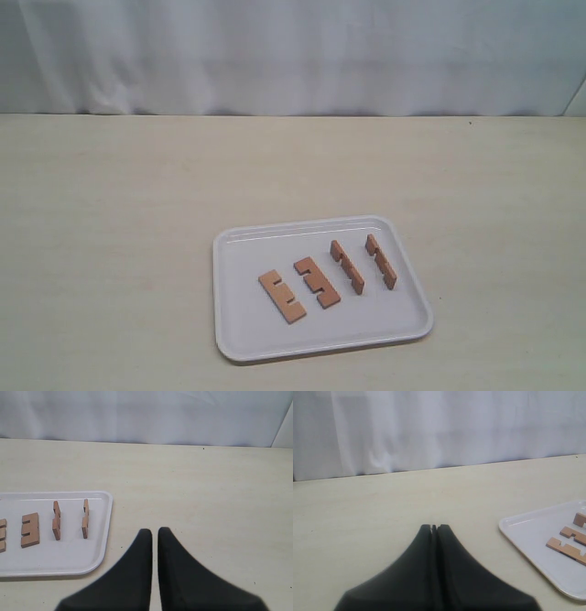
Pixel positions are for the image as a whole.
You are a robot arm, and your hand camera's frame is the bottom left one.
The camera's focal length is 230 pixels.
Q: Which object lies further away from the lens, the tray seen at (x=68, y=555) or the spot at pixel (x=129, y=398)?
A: the spot at pixel (x=129, y=398)
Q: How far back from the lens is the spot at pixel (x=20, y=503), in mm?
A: roughly 447 mm
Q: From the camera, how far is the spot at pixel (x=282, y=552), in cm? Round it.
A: roughly 36 cm
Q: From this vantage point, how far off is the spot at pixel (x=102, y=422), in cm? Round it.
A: roughly 69 cm
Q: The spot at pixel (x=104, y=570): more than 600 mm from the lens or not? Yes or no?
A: no
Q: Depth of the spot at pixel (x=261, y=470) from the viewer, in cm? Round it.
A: roughly 59 cm
